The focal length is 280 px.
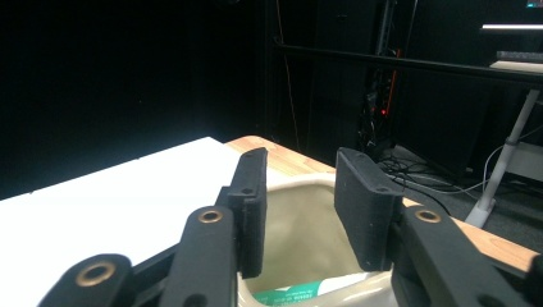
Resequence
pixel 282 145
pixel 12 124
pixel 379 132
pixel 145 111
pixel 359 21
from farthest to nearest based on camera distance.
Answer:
pixel 379 132, pixel 282 145, pixel 359 21, pixel 145 111, pixel 12 124

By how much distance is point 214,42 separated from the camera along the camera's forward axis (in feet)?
4.048

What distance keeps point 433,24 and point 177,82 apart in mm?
1470

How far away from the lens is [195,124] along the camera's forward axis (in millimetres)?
1284

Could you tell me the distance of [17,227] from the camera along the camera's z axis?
0.278 metres

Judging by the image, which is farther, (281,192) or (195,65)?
(195,65)

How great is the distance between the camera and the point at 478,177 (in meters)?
1.531

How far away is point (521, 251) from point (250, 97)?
1.299 meters

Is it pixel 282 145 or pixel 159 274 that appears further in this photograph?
pixel 282 145

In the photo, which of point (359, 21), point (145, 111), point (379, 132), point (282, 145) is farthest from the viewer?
point (379, 132)

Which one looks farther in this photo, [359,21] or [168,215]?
[359,21]

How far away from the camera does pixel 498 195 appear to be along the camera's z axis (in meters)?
1.617

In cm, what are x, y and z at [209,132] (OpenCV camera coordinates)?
(-30.1, -10.2, 135.2)

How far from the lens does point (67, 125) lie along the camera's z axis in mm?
942

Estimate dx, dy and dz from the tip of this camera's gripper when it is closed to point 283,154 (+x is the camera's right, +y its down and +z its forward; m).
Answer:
(0.012, -0.005, 0.377)

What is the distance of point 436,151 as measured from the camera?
1.655m

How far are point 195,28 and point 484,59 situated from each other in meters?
1.384

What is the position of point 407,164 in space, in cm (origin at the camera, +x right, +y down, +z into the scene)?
(94.4, 7.7, 192.1)

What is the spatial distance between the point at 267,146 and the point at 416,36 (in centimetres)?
166.0

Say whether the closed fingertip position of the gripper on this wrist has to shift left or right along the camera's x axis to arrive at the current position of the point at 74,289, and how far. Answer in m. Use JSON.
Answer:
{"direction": "left", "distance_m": 0.043}

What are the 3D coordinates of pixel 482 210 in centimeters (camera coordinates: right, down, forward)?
(105.9, 28.8, 138.8)

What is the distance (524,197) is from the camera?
1.609m

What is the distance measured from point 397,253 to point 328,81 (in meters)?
1.362

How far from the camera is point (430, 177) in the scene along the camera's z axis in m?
1.779

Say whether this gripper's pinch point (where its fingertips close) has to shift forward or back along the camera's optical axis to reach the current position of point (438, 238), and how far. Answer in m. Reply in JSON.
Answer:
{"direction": "back", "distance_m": 0.052}

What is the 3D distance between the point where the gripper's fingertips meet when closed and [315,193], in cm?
6.4

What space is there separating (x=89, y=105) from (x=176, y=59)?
0.370m
